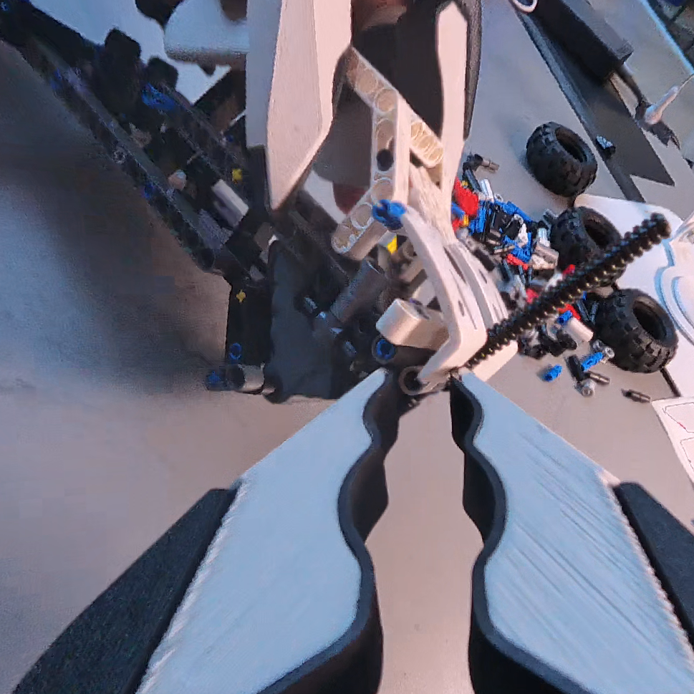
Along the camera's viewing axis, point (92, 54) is 22.2 centimetres out.
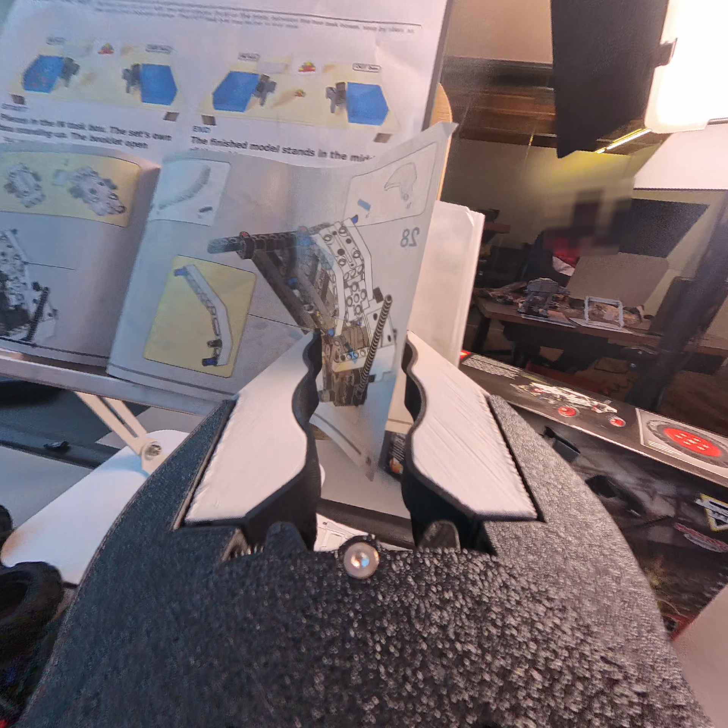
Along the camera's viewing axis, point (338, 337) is 12.2 centimetres out.
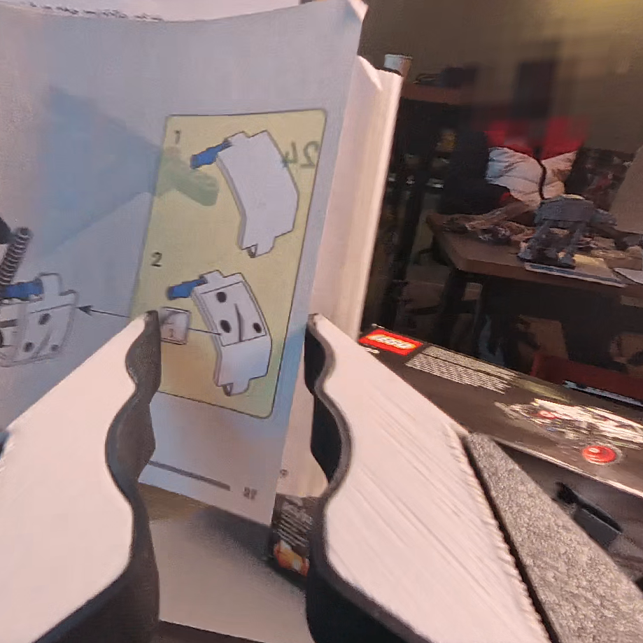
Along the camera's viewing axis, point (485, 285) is 172.2 centimetres out.
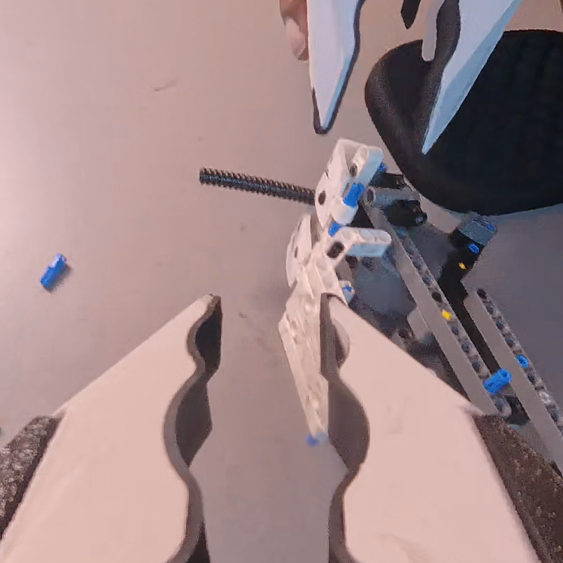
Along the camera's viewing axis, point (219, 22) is 37.2 centimetres out.
